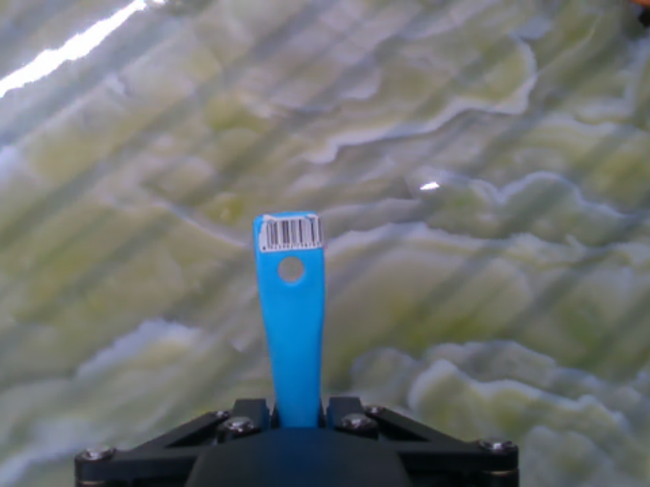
Are the camera and the surface at 576,315 separated by more than 650 millimeters? (yes/no)
no

For the log: distance between the surface at 576,315 and the brush at 287,314? In mm, please. Use a full sentence.
The direct distance between the surface at 576,315 and the brush at 287,314 works out to 238 millimeters.

Range to the brush at 287,314? In mm, please. Tell me briefly.
The depth of the brush at 287,314 is 147 millimeters.

Distance of the surface at 149,118 from the lens? In mm, please. Use a full sentence.
In this image, the depth of the surface at 149,118 is roughly 305 millimeters.

I'd like the distance from the camera to the surface at 174,223. In mm, please. Tell me briefly.
The surface at 174,223 is at a depth of 303 millimeters.

Work out which of the surface at 79,348 and the surface at 450,46 is closer to the camera. Use a full sentence.
When the surface at 79,348 and the surface at 450,46 are compared by distance to the camera, the closer is the surface at 79,348.

